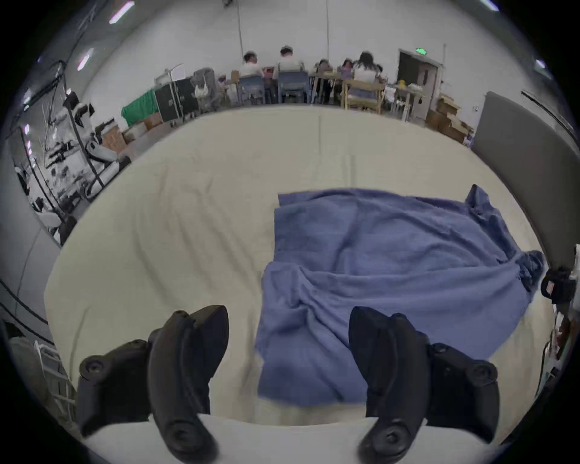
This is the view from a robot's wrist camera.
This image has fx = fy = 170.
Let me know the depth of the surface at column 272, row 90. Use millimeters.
2612
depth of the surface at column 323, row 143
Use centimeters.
43.0
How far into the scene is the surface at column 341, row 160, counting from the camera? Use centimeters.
36.5
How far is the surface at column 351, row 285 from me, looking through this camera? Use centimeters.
17.9
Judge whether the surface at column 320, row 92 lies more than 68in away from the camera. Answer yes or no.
yes
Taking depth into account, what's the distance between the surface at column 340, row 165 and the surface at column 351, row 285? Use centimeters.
27.3
